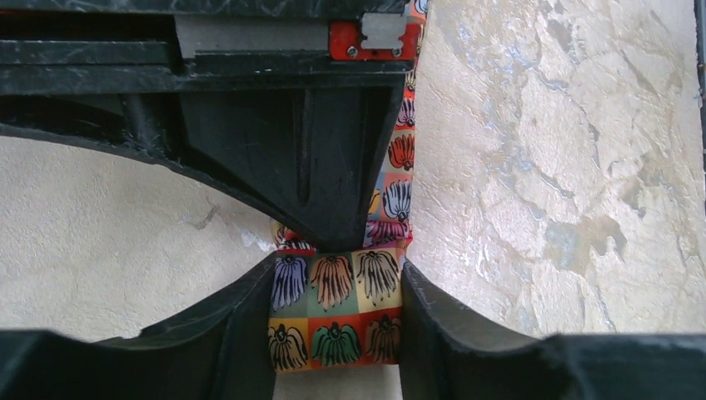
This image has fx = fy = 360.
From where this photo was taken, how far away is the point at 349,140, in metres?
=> 0.100
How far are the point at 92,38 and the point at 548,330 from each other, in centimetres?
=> 19.5
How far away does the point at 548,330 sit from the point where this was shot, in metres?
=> 0.168
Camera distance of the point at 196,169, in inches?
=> 3.8
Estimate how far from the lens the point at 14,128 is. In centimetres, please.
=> 7.5
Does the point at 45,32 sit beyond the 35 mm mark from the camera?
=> Yes
